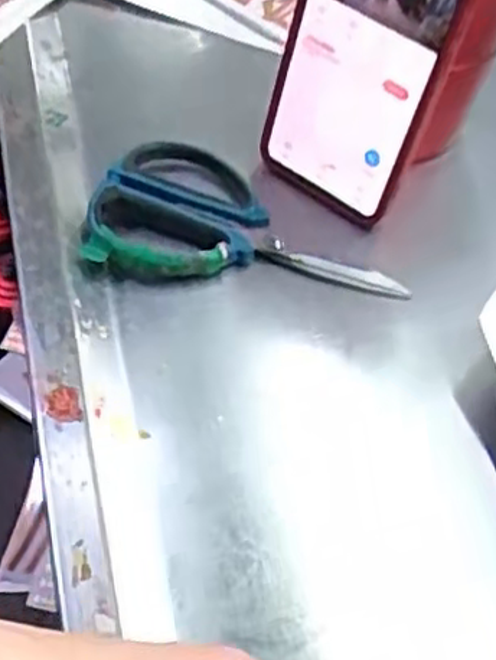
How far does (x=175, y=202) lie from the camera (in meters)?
0.474

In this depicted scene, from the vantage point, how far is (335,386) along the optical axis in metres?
0.424

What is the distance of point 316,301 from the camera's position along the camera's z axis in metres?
0.455

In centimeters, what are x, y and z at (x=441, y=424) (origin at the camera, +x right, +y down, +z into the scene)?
(8.9, 4.4, 41.3)

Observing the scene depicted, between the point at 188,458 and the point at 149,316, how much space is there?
0.086 metres

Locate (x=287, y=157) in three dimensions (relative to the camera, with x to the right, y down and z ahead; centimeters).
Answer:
(2.1, -9.2, 50.7)

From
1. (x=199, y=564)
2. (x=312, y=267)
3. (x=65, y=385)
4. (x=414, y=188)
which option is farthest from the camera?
(x=414, y=188)

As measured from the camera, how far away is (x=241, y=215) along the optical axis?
1.558 ft

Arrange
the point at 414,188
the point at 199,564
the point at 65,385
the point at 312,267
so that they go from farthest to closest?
the point at 414,188 → the point at 312,267 → the point at 65,385 → the point at 199,564

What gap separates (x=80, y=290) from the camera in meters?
0.442

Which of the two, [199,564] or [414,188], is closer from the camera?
[199,564]

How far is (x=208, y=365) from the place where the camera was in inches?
16.74

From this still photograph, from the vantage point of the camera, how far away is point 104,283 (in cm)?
44.6

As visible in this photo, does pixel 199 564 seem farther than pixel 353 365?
No

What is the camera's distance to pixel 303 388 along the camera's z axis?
0.420m

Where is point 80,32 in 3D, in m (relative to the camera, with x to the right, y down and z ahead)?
(-0.105, -0.181, 0.577)

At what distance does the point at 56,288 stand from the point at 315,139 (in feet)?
0.522

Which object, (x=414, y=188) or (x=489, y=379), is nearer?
(x=489, y=379)

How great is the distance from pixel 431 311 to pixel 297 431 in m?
0.099

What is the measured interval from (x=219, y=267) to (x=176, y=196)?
0.046 metres

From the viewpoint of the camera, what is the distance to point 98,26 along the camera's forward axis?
0.577 metres

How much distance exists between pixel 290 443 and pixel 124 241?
13.9 centimetres

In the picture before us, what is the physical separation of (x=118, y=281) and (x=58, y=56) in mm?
183
